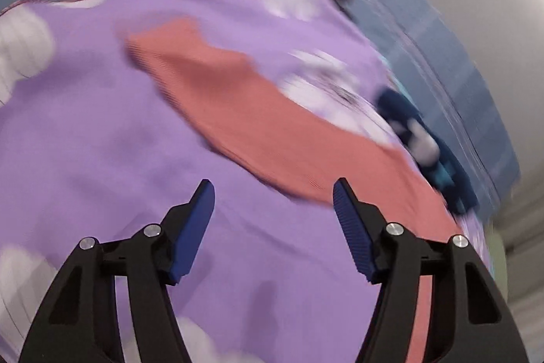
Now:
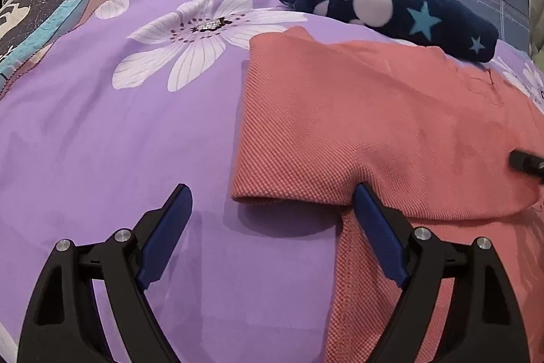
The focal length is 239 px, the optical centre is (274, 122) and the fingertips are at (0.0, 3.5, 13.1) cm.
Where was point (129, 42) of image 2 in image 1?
[293, 59]
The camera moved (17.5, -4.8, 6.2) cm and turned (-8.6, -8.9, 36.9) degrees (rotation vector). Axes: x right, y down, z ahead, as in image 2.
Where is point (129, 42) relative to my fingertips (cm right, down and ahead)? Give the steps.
Same point in image 1: (293, 59)
Lens distortion: too large to triangulate
Estimated depth ≈ 23.2 cm
Right of the camera ≈ -17.1 cm
Down from the camera ≈ -9.5 cm
Offset = (right, down, depth) - fingertips = (-17.1, -9.5, 23.2) - (0.0, 3.5, 13.1) = (-17.1, -13.0, 10.1) cm
Is that point where the fingertips would close? no
